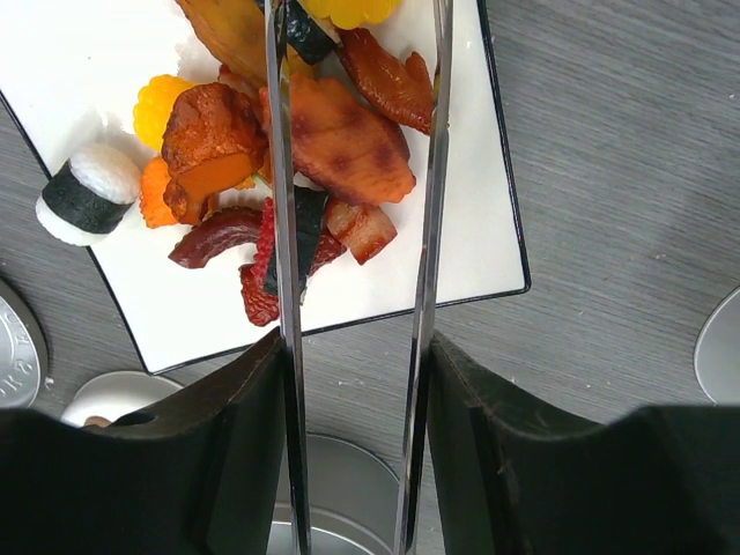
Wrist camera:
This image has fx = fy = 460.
> How big is the sideways gap from the hand to the lid at pixel column 24, row 355, and which way? Answer in a sentence.
With respect to the gripper tips, the lateral displacement of the lid at pixel column 24, row 355 is 21.5 centimeters to the left.
> Does the TCP fall short of the food at pixel column 88, row 197 after 14 centimeters along its heading? Yes or no?
No
> how much further does the gripper need to advance to be level with the lid at pixel column 24, row 355
Answer in a sentence.
Along the gripper's pointing direction, the lid at pixel column 24, row 355 lies ahead of the fingertips by 6.7 centimeters.
> Quick one: lateral offset from the jaws to the food at pixel column 88, row 197? Answer in a sentence.
For the fingers to line up with the food at pixel column 88, row 197, the hand should shift 11.8 centimeters to the left.
